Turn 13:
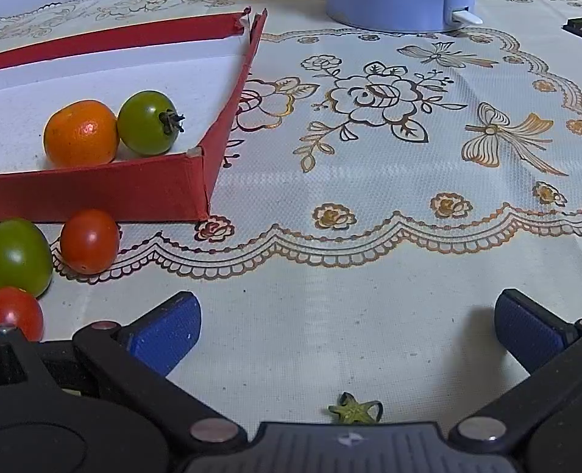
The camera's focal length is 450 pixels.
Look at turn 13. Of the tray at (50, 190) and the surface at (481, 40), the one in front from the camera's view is the tray at (50, 190).
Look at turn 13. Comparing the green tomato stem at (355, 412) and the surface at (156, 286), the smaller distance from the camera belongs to the green tomato stem at (355, 412).
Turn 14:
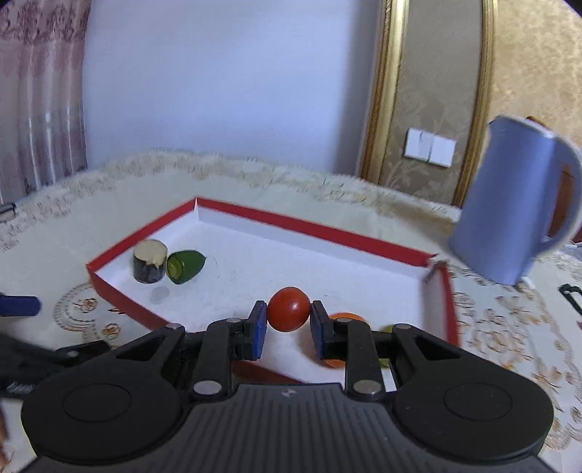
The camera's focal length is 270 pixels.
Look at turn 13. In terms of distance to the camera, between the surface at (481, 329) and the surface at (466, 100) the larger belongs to the surface at (466, 100).
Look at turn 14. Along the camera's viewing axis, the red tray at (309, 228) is 31 cm out.
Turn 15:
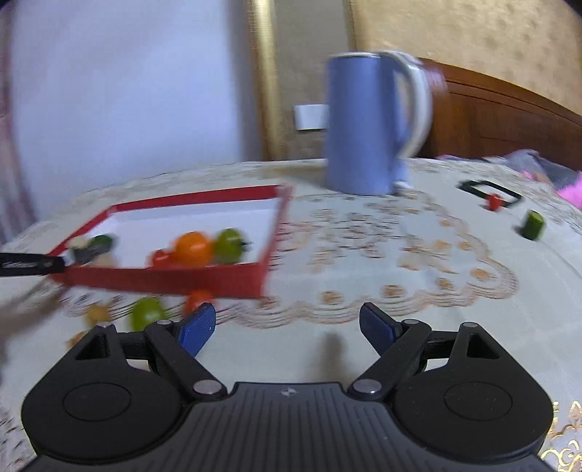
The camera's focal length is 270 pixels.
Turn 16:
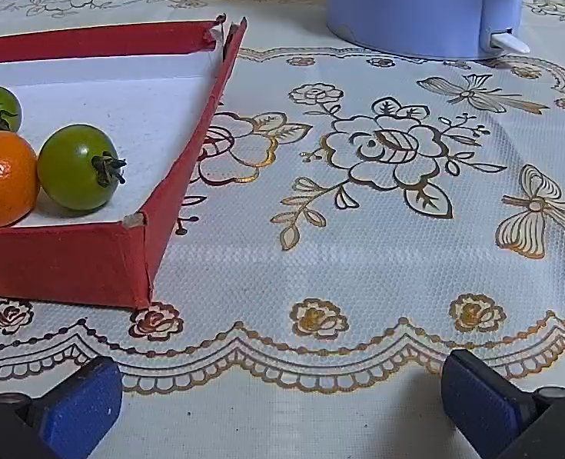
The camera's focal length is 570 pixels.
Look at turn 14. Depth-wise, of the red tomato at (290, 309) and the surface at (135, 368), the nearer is the surface at (135, 368).
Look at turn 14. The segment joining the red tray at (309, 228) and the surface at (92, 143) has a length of 122 cm.
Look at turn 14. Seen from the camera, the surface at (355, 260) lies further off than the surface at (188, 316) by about 9 cm.
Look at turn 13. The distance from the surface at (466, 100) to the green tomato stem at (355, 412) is 21 cm.
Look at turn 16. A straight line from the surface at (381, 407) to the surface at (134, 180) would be 15 cm long.
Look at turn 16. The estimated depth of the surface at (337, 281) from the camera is 20 cm.
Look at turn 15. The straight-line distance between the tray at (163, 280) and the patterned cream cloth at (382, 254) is 21 cm.
